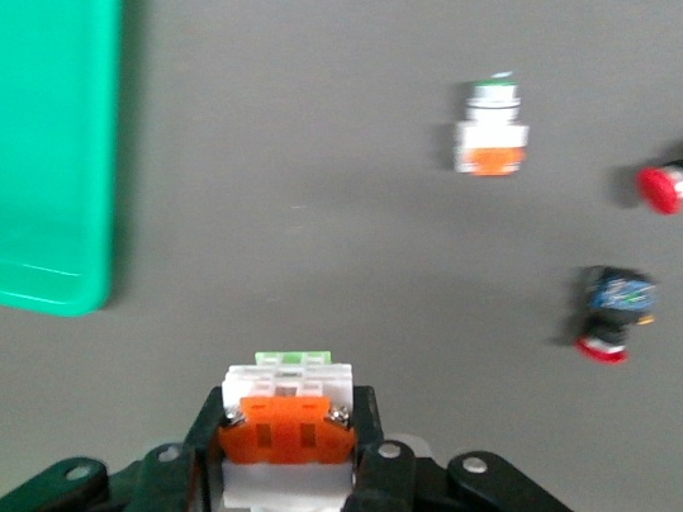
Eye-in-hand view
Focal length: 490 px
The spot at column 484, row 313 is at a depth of 423mm.
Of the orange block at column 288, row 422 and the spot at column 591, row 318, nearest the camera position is the orange block at column 288, row 422.
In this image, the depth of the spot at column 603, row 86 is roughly 349mm.
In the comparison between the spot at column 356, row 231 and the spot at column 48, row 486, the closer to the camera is the spot at column 48, row 486.
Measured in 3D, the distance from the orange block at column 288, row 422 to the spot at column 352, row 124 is 271mm.
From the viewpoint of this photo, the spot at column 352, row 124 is 359mm away.
